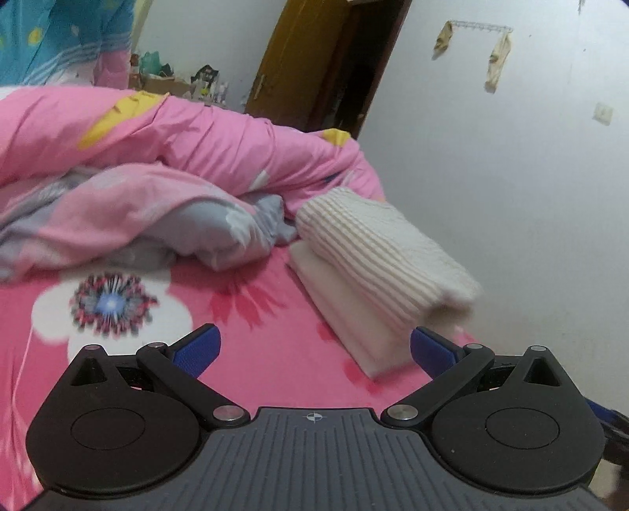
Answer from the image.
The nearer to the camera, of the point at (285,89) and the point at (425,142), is the point at (425,142).
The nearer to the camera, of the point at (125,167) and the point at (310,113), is the point at (125,167).
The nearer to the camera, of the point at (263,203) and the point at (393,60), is the point at (263,203).
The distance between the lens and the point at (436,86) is 1.4 meters.
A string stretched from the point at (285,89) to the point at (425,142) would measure 1.3 meters.
